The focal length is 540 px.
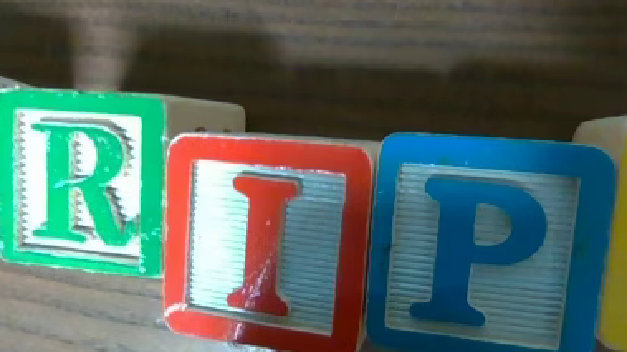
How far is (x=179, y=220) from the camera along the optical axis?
7.9cm

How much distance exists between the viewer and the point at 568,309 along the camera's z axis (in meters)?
0.065

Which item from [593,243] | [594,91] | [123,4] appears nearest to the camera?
[593,243]

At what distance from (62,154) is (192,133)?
0.073 ft

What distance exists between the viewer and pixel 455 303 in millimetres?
69

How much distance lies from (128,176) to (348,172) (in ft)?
0.112

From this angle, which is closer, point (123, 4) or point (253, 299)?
point (253, 299)

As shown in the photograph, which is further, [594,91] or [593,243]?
[594,91]

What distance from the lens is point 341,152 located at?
72 mm

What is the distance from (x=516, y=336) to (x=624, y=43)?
55 mm

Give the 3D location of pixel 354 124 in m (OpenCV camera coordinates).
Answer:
(0.008, -0.010, 0.102)

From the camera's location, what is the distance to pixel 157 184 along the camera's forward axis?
80 mm

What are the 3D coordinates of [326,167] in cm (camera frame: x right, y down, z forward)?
(0.2, -0.1, 7.3)

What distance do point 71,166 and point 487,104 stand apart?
0.070 meters

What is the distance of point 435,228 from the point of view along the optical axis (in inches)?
2.73

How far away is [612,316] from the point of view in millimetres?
64

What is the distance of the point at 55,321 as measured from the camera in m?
0.123

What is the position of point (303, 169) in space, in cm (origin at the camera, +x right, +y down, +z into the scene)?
(-0.1, -0.1, 7.4)

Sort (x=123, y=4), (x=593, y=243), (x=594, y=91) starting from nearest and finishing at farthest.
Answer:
(x=593, y=243), (x=594, y=91), (x=123, y=4)

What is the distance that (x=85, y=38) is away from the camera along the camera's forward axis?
116 mm

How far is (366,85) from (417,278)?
0.143ft

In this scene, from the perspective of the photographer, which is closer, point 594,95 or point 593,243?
point 593,243

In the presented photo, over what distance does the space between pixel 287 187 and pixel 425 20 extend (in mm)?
44
